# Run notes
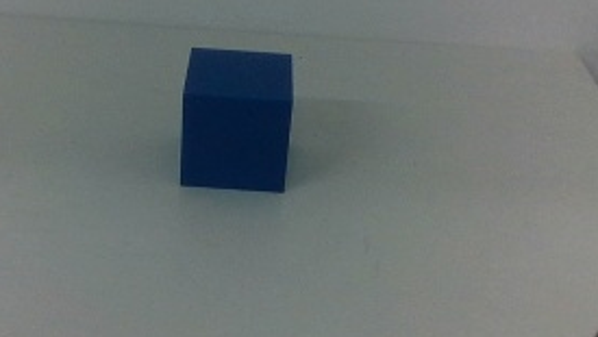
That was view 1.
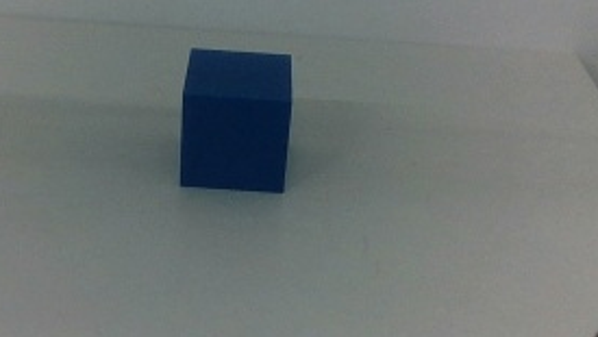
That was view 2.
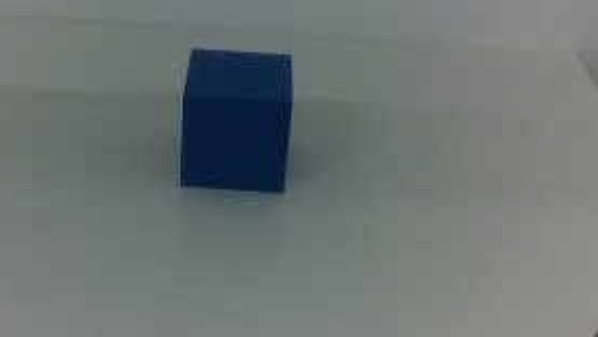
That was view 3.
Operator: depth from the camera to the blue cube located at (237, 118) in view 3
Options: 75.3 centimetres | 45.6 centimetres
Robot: 45.6 centimetres
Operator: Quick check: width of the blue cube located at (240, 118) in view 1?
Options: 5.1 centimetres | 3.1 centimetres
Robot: 5.1 centimetres
